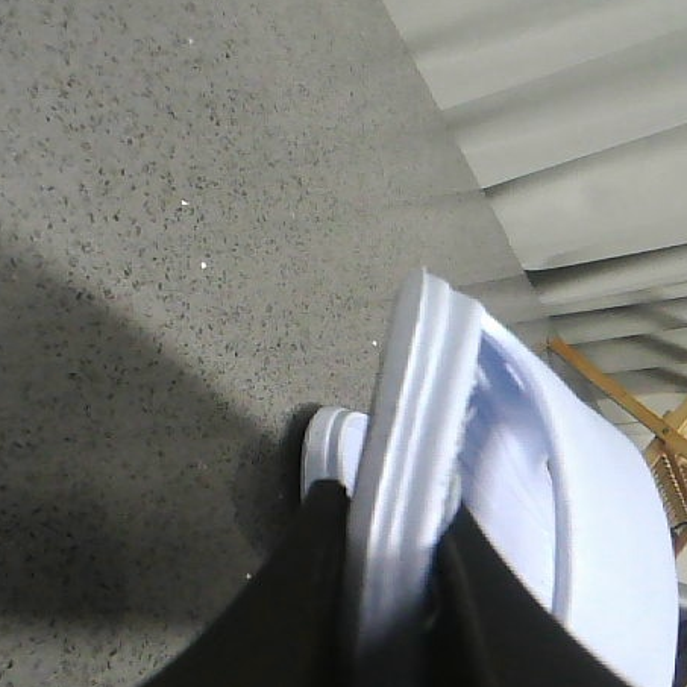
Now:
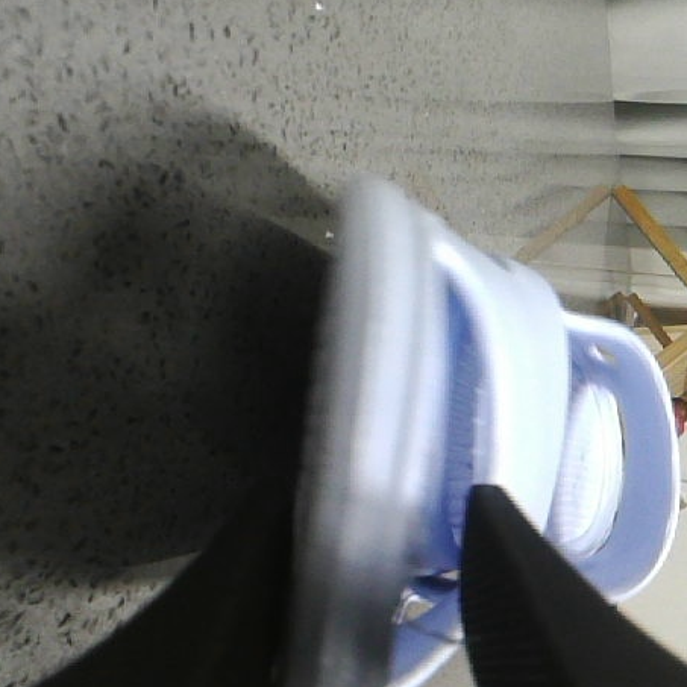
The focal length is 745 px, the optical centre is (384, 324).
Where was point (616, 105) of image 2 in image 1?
[528, 274]
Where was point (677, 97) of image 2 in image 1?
[575, 257]
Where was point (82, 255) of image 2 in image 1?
[26, 328]
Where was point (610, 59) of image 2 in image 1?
[506, 236]
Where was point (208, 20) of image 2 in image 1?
[101, 205]
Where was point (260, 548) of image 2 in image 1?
on the gripper
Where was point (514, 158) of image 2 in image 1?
hidden
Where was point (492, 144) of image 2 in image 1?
[373, 292]
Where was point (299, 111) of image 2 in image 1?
[177, 258]
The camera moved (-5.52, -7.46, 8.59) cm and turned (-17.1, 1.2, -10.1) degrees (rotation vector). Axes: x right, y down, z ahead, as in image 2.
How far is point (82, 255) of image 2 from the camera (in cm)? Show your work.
Same point in image 1: (26, 328)
Lens distortion: small
Corrected for the turn = (26, 328) rotated by (17.1, -1.2, 10.1) degrees = (11, 29)
Parallax in y = 29 - 255 = -226 px
Pixels from centre = 29 - 324 = -295 px
Depth = (focal length * move down - pixels from centre * move ahead) / parallax = (745 * (-7.46) - (-295) * 8.59) / (-226) = (-5557.7 - (-2534.05)) / (-226) = -3023.65 / (-226) = 13.4 cm
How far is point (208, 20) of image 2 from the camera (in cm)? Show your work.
Same point in image 1: (101, 205)
Lens distortion: small
Corrected for the turn = (101, 205) rotated by (17.1, -1.2, 10.1) degrees = (100, -101)
Parallax in y = -101 - 20 = -121 px
Pixels from centre = -101 - 324 = -425 px
Depth = (focal length * move down - pixels from centre * move ahead) / parallax = (745 * (-7.46) - (-425) * 8.59) / (-121) = (-5557.7 - (-3650.75)) / (-121) = -1906.95 / (-121) = 15.8 cm
